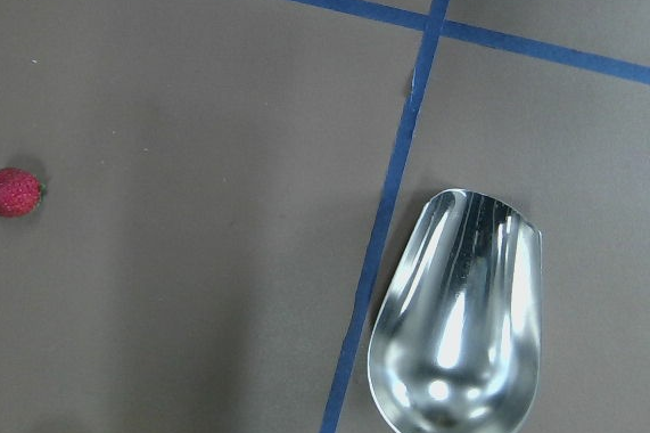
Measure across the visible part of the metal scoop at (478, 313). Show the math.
Real size: about 9.5 cm
Opposite edges: (379, 313), (540, 313)
Size in the image = 540 - 379 = 161 px
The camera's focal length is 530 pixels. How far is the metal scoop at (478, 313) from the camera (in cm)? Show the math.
Depth = focal length * real size / size in the image = 530 * 9.5 / 161 = 31.3 cm
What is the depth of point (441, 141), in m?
0.328
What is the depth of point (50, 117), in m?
0.338
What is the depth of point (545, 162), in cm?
32.6
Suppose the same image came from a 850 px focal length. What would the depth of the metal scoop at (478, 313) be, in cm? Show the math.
Depth = focal length * real size / size in the image = 850 * 9.5 / 161 = 50.2 cm
